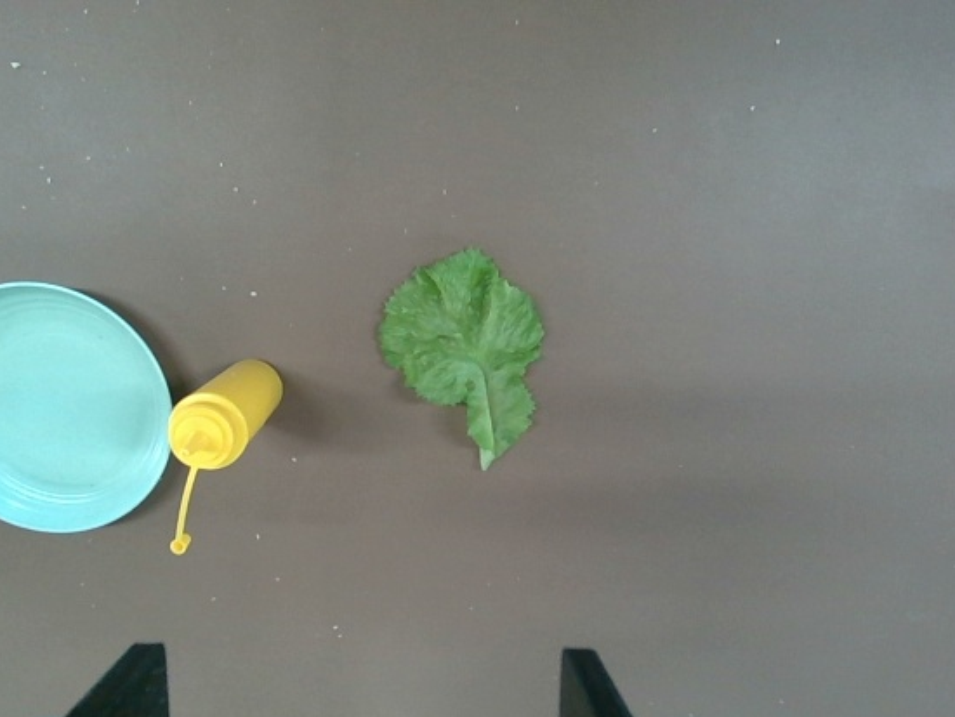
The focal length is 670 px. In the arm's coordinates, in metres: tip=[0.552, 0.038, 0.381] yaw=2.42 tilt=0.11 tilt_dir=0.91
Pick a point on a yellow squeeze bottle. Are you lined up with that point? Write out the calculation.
Yellow squeeze bottle: pixel (210, 426)
Going straight down, the gripper lands at: (392, 387)
Offset right in the image ≈ -0.102 m
Offset up in the image ≈ 0.006 m (measured parallel to the ground, though from here the point appears below the landing spot)
Image right, in the arm's axes = (cos(yaw), sin(yaw)) = (cos(2.42), sin(2.42)) = (-0.751, 0.661)
Image up, in the arm's axes = (-sin(yaw), cos(yaw)) = (-0.661, -0.751)
Move = offset right · image right + offset up · image up = -0.102 · (-0.751, 0.661) + 0.006 · (-0.661, -0.751) = (0.073, -0.072) m
Goal = tip + move = (0.552, 0.038) + (0.073, -0.072) = (0.625, -0.034) m
Distance to move = √(0.073² + (-0.072)²) = 0.103 m
Lined up (within 0.02 m)? 0.103 ≥ 0.02, so no
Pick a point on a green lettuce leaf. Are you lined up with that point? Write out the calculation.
Green lettuce leaf: pixel (462, 330)
Going straight down, the gripper lands at: (392, 387)
Offset right in the image ≈ 0.055 m
Offset up in the image ≈ 0.046 m
Image right, in the arm's axes = (cos(yaw), sin(yaw)) = (cos(2.42), sin(2.42)) = (-0.751, 0.661)
Image up, in the arm's axes = (-sin(yaw), cos(yaw)) = (-0.661, -0.751)
Move = offset right · image right + offset up · image up = 0.055 · (-0.751, 0.661) + 0.046 · (-0.661, -0.751) = (-0.072, 0.002) m
Goal = tip + move = (0.552, 0.038) + (-0.072, 0.002) = (0.480, 0.040) m
Distance to move = √((-0.072)² + 0.002²) = 0.072 m
Lined up (within 0.02 m)? 0.072 ≥ 0.02, so no
